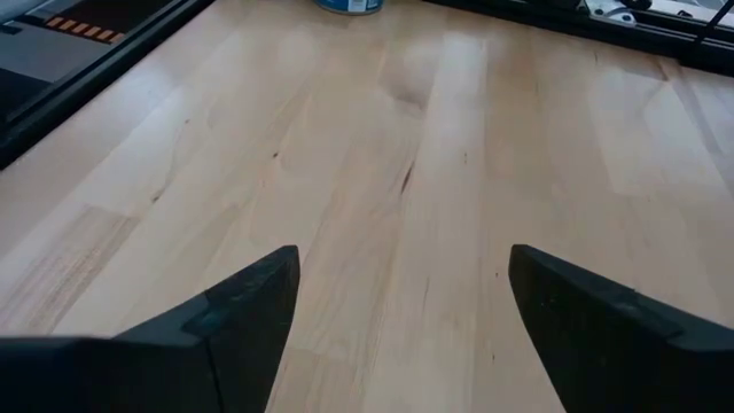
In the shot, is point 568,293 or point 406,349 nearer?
point 568,293

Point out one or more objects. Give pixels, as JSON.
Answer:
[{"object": "blue-labelled tin", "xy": [350, 6]}]

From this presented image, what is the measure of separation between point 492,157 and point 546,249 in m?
0.08

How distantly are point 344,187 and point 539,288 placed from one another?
0.526 feet

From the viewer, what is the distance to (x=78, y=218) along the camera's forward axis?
0.20 m

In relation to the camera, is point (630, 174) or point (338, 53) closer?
point (630, 174)

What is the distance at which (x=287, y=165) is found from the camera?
0.24m

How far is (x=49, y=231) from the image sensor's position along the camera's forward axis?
0.19m

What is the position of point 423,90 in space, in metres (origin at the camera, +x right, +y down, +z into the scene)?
(0.049, -0.099, 0.319)

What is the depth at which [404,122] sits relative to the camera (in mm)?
286

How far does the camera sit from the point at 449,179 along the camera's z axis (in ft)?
0.83

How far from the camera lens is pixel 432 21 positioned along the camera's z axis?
40.8cm

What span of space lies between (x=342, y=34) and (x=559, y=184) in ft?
0.79

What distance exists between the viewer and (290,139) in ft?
0.85

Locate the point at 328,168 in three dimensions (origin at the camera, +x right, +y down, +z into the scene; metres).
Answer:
(-0.025, -0.025, 0.246)

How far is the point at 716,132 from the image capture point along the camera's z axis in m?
0.33

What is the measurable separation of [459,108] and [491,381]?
21.2 cm
